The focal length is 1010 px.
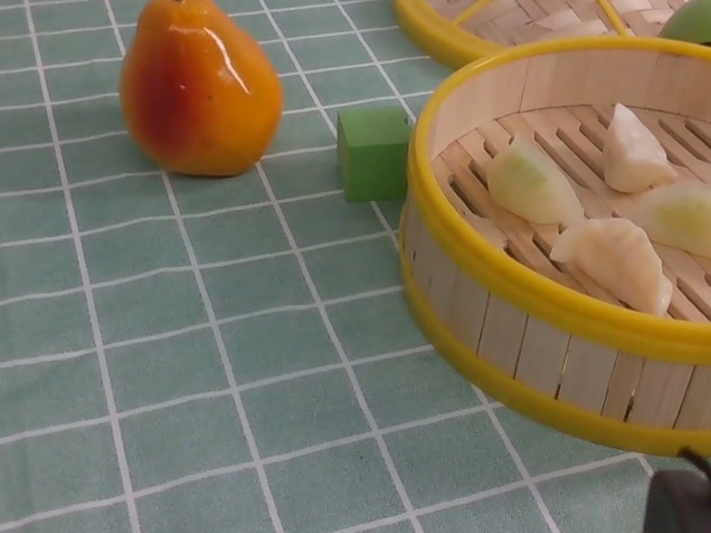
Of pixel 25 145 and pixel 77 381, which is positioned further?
pixel 25 145

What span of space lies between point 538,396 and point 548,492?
0.039 m

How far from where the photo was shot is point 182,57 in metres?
0.481

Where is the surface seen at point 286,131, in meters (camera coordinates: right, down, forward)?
(-0.039, -0.076, 0.573)

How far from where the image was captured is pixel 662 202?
1.485 feet

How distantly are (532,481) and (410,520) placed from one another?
53mm

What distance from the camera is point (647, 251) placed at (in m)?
0.405

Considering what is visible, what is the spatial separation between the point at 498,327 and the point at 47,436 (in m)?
0.184

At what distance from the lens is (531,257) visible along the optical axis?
443mm

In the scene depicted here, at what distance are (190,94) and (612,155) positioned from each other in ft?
0.666

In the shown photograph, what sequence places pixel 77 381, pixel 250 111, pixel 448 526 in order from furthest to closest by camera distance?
pixel 250 111, pixel 77 381, pixel 448 526

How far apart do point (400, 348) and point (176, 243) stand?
127 mm

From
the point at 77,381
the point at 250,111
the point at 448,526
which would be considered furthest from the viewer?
the point at 250,111

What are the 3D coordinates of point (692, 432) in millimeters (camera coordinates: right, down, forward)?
(133, 66, 394)

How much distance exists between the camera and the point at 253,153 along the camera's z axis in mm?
524

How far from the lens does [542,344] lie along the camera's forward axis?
1.293ft

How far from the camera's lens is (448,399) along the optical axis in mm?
424

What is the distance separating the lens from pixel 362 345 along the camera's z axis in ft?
1.466

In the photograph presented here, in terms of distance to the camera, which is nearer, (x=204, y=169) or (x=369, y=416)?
(x=369, y=416)

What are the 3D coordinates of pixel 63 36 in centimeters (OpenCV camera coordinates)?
(-18.3, -14.5, 64.6)

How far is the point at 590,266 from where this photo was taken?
0.415m

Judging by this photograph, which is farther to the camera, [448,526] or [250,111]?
[250,111]

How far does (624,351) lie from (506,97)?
7.53 inches
